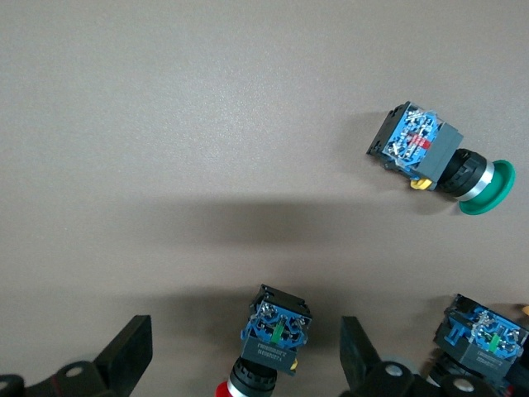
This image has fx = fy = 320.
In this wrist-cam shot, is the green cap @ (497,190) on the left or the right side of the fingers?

right

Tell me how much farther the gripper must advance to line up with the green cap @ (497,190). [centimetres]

2.9 cm

